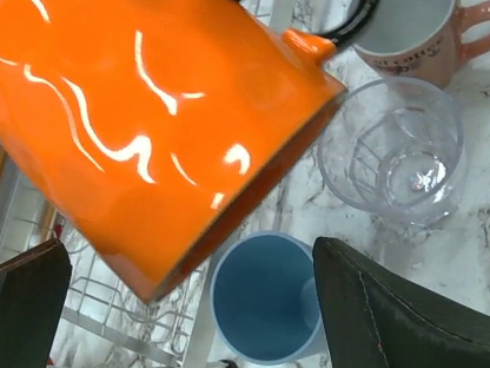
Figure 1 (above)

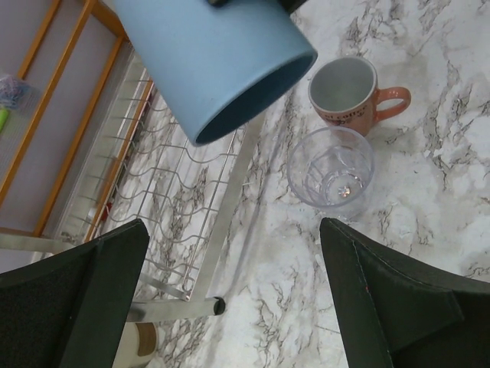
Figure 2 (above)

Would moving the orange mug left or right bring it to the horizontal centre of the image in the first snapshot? Right.
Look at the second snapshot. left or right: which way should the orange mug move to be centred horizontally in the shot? Left.
